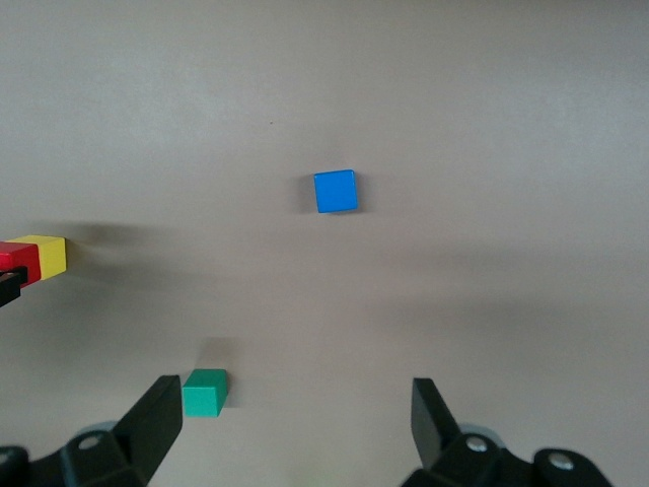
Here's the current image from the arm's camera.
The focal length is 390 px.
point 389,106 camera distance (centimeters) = 52
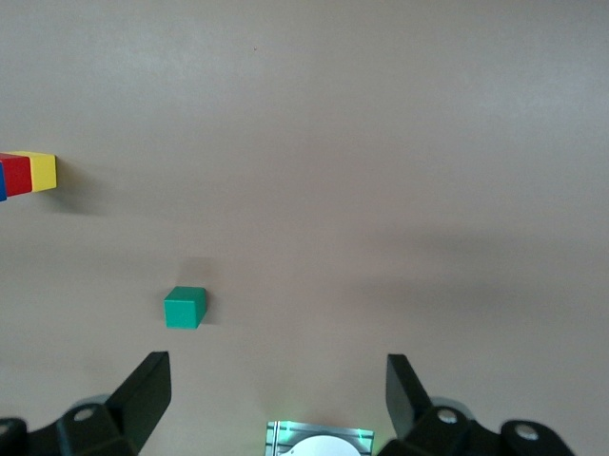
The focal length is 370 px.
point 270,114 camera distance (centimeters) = 53
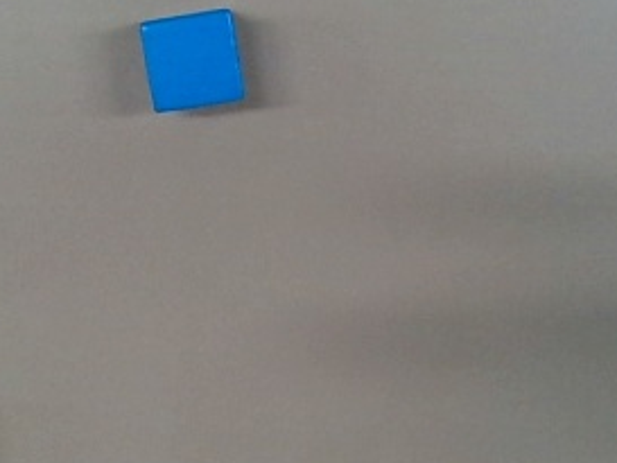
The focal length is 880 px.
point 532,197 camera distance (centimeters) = 56
